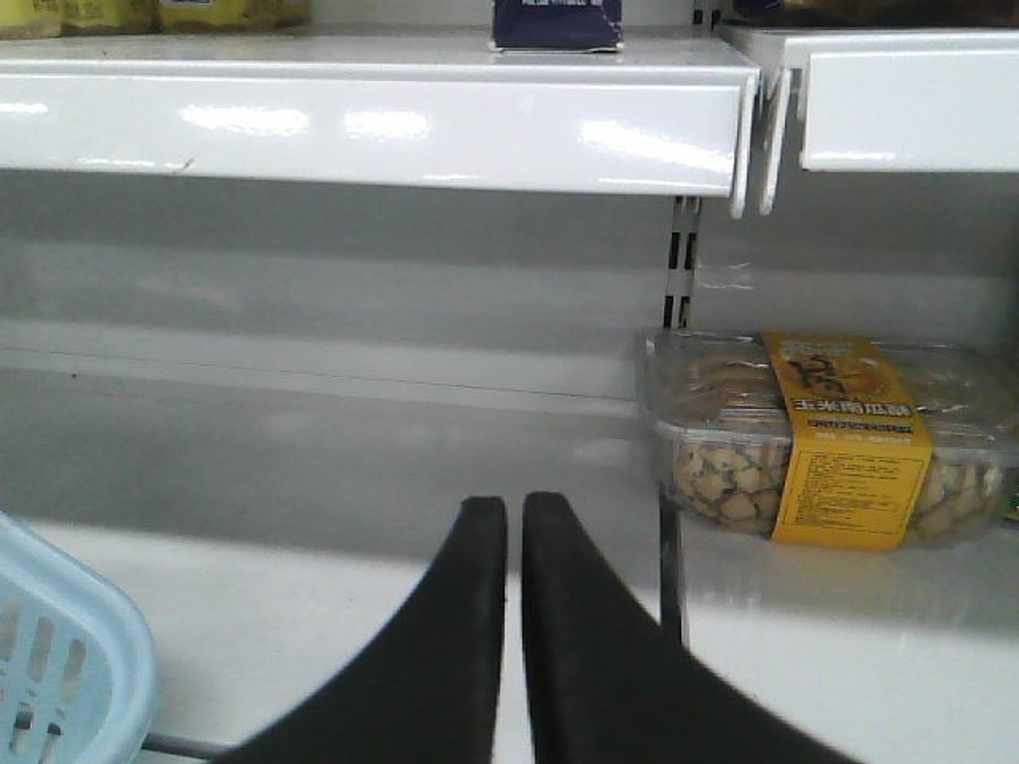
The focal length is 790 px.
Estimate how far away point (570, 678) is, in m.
0.071
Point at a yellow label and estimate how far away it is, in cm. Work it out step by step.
Position in the image: (862, 441)
Edges: (793, 442), (929, 436)
Apparent span = √((929 - 793)² + (442 - 436)²) = 136 px
Physical span ≈ 7.2 cm
Depth = focal length · physical span / apparent span = 790 · 7.2 / 136 = 41.8 cm
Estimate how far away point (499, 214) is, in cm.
59.2
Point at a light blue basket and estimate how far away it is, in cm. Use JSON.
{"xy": [66, 648], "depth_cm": 33.7}
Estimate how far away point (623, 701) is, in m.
0.067
